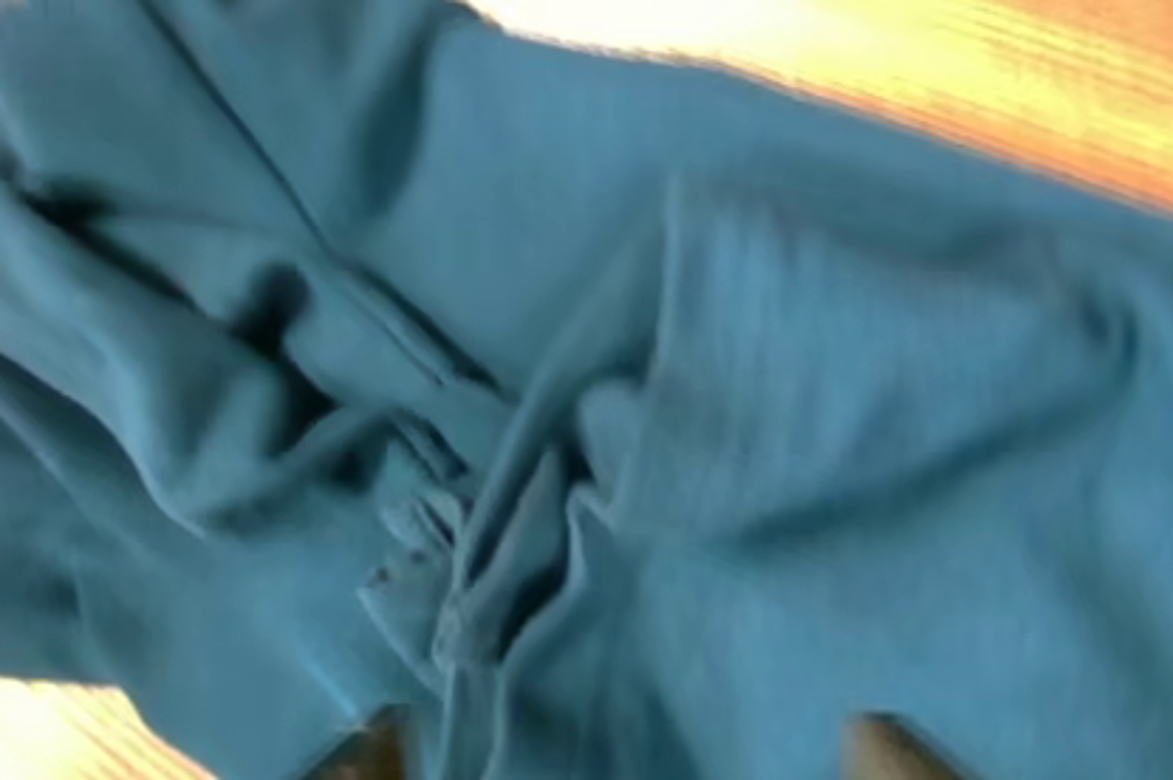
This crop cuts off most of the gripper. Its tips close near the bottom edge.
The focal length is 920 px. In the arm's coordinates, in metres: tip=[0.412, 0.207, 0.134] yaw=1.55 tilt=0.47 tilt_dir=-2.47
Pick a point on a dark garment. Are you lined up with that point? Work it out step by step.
Dark garment: at (479, 377)
Where the gripper would land: (818, 526)
Gap right in the image ≈ -0.090 m
Gap up in the image ≈ 0.033 m
Image right, in the arm's axes = (cos(yaw), sin(yaw)) = (cos(1.55), sin(1.55)) = (0.021, 1.000)
Image up, in the arm's axes = (-sin(yaw), cos(yaw)) = (-1.000, 0.021)
Move = gap right × image right + gap up × image up = -0.090 × (0.021, 1.000) + 0.033 × (-1.000, 0.021) = (-0.035, -0.089) m
Goal = tip + move = (0.412, 0.207) + (-0.035, -0.089) = (0.377, 0.118) m
Length of the move = √((-0.035)² + (-0.089)²) = 0.096 m
Lined up (within 0.02 m)? 0.096 ≥ 0.02, so no
